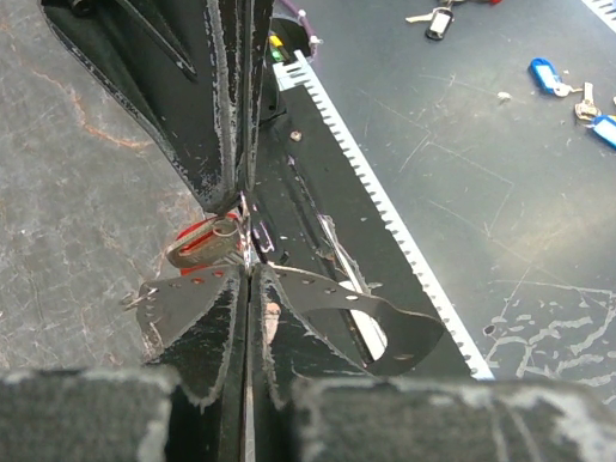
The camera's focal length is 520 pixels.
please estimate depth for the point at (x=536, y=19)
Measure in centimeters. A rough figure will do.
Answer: 61 centimeters
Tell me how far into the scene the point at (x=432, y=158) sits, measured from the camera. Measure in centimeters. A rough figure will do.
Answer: 51 centimeters
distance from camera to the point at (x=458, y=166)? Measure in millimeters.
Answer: 506 millimeters
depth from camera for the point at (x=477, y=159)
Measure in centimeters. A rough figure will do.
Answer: 51 centimeters
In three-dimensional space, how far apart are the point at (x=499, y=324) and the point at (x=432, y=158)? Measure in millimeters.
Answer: 166 millimeters
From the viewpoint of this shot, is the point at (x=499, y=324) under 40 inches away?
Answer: yep
